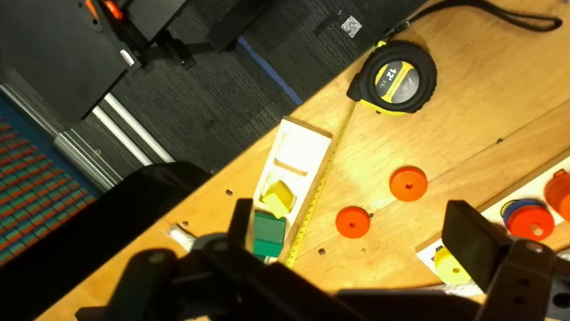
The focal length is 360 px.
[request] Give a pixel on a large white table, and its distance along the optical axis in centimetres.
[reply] can't see any large white table
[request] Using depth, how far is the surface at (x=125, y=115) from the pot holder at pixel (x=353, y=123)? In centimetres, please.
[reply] pot holder not visible
[request] Is a wooden tray visible?
[reply] yes
[request] Where in the image do you see a reddish disc, and how far from the camera (in centimetres)?
[reply] (x=526, y=220), 33.5cm
[request] At which pixel can you see the table, and how far away, in centimetres?
[reply] (x=475, y=80), 32.2cm
